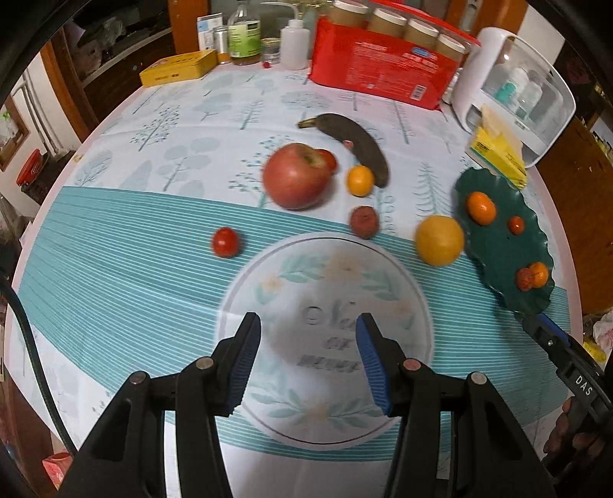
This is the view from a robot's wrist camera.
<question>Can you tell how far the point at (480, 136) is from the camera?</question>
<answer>about 0.291 meters</answer>
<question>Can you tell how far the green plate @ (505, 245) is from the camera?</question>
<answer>about 0.247 meters</answer>
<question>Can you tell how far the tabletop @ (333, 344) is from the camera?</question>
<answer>about 0.190 meters</answer>
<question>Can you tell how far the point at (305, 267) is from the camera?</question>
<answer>about 0.216 meters</answer>
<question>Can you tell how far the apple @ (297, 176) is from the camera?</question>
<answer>about 0.195 meters</answer>
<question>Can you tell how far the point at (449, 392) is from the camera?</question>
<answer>about 0.062 meters</answer>
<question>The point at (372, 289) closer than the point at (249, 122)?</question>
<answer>yes</answer>
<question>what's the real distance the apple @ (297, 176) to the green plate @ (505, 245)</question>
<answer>about 0.303 meters</answer>
